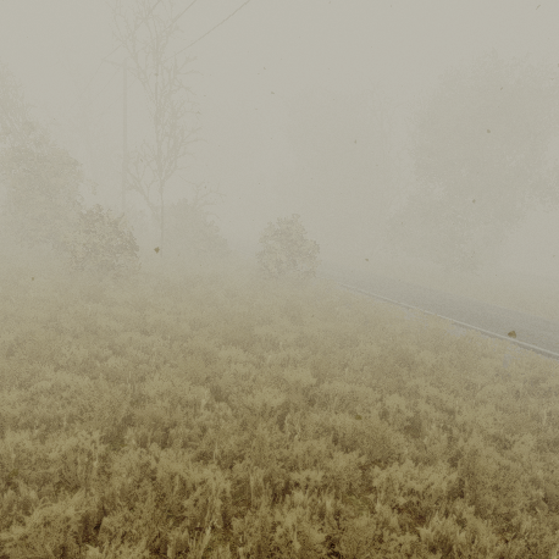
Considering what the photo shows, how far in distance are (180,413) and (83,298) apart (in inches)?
331

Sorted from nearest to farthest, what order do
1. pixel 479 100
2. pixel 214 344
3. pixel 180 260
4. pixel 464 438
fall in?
pixel 464 438 < pixel 214 344 < pixel 180 260 < pixel 479 100

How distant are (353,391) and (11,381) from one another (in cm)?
595

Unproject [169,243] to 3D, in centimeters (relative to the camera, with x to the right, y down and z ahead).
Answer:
(-722, -224, 2658)

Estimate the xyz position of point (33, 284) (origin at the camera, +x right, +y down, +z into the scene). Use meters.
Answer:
(-7.21, 0.23, 11.94)

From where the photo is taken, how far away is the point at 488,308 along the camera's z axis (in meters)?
18.8

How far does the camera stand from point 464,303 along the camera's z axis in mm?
19290

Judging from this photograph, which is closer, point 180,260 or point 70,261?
point 70,261

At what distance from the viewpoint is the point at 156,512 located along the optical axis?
357cm

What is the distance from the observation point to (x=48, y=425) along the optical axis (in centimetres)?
561

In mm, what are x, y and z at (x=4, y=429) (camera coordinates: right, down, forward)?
(-3852, 2121, 5507)

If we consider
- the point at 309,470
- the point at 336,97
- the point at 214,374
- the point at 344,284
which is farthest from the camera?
the point at 336,97

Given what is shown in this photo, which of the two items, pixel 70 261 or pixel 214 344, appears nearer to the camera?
pixel 214 344

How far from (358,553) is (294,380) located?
3542 millimetres

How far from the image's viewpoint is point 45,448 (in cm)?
441

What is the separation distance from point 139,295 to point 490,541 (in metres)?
10.9

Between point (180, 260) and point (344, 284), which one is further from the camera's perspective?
point (344, 284)

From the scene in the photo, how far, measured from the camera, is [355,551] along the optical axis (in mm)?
3693

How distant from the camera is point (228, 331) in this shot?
9408 mm

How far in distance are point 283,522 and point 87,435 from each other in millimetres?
2567

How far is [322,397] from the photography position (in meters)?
7.15
